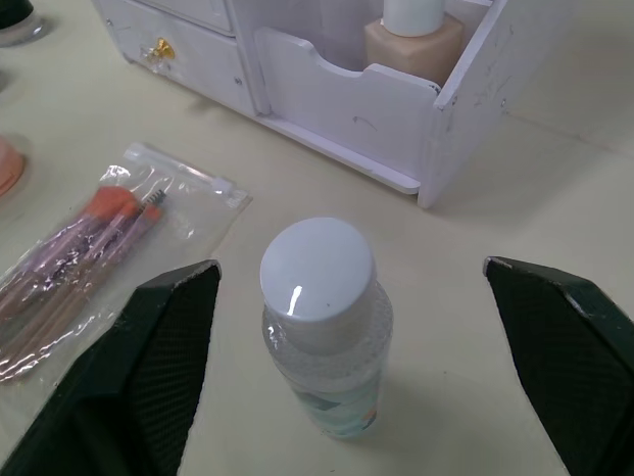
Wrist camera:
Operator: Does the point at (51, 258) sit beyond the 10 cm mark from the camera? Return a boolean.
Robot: true
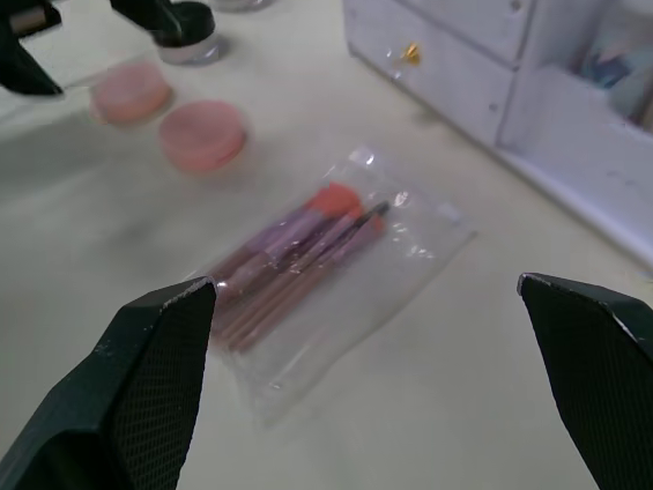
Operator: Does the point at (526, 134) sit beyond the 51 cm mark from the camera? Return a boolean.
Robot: false
